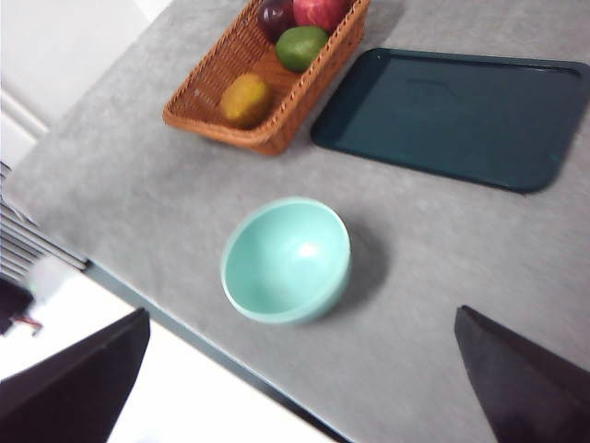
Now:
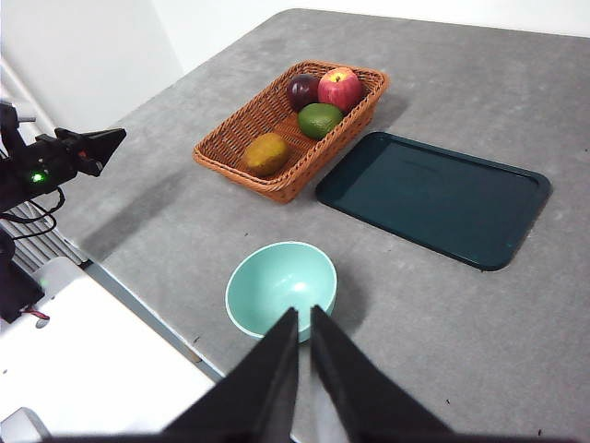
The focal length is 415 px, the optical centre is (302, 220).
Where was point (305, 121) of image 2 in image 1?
[284, 52]
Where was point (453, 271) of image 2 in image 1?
[487, 202]
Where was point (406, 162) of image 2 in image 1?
[411, 80]
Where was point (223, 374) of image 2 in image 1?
[236, 359]
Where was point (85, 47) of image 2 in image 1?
[42, 21]
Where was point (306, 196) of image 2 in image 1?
[301, 141]
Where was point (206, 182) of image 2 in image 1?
[187, 145]
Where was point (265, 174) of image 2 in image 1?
[249, 125]
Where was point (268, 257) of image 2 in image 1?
[266, 222]
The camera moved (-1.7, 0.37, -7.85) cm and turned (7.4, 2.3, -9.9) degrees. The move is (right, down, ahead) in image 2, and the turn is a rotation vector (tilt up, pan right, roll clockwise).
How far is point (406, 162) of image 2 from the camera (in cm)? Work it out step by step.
Match in image 1: (411, 80)
Lens distortion: small
Corrected for the turn = (411, 80) rotated by (-7.4, -2.3, 9.9) degrees = (407, 157)
Disparity in y = 157 - 162 = -5 px, too small to triangulate
Depth: about 59.3 cm
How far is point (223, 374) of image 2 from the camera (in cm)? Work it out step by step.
Match in image 1: (236, 359)
Lens distortion: small
Corrected for the turn = (236, 359) rotated by (-7.4, -2.3, 9.9) degrees = (186, 407)
Disparity in x = 186 - 223 = -37 px
Pixels from centre = 186 - 302 = -116 px
Depth = (focal length * move right - pixels from centre * move ahead) / disparity = (415 * (-1.7) - (-116) * (-7.85)) / (-37) = (-705.5 - 910.6) / (-37) = -1616.1 / (-37) = 43.7 cm
